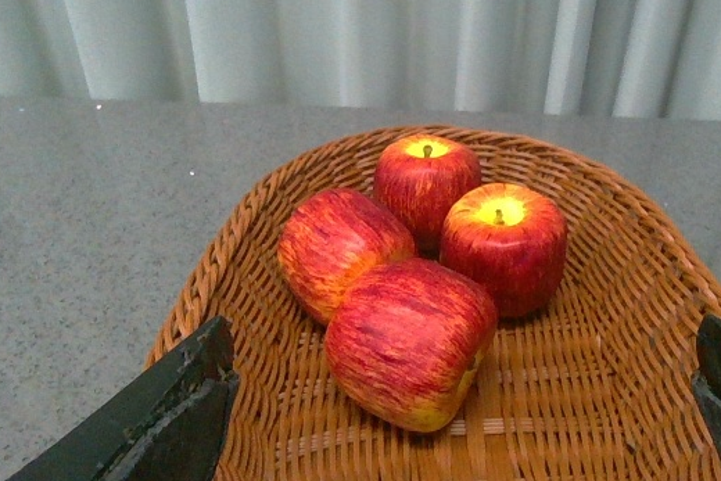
In the picture, is moving to the wicker basket located at (577, 434) from the centre a move away from or towards the left edge?

Away from.

If this photo were printed and then turned round through a half circle, which side would the wicker basket located at (577, 434) be on, right or left?

Left.

